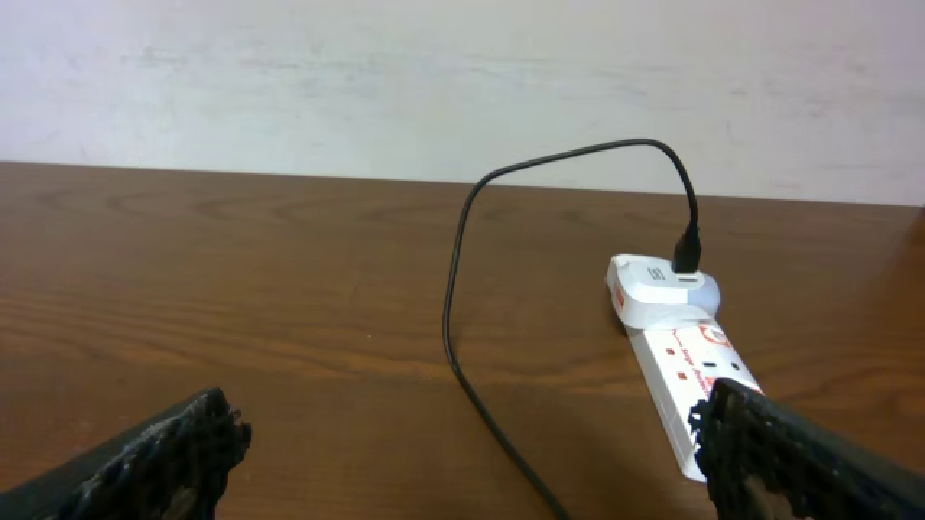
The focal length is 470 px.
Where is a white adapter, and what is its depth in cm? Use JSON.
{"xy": [667, 302], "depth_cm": 32.4}
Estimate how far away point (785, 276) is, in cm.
44.6
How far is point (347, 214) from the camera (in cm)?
52.0
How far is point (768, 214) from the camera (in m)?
0.559
